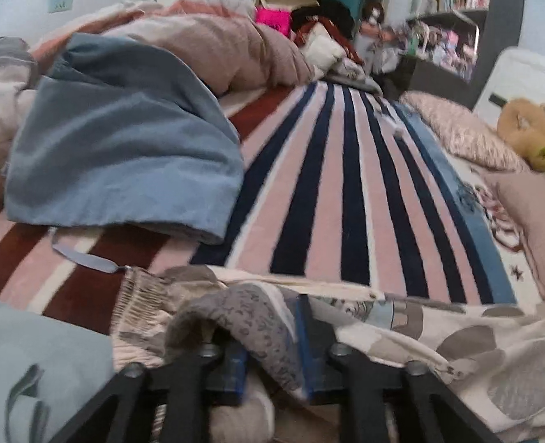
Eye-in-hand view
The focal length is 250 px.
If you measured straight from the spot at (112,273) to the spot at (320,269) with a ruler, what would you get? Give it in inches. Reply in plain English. The actual distance between the spot at (112,273) and the spot at (320,269) is close to 7.7 in.
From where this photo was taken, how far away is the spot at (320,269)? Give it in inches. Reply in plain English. Looking through the camera, the spot at (320,269) is about 9.2 in away.
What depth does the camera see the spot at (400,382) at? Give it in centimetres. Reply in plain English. The spot at (400,382) lies at roughly 5.8 cm from the camera.
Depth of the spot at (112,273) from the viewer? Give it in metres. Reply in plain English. The camera sees the spot at (112,273) at a depth of 0.191 m.
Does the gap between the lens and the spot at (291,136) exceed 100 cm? No.
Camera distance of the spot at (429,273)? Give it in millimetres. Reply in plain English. The range from the camera to the spot at (429,273) is 249 mm.
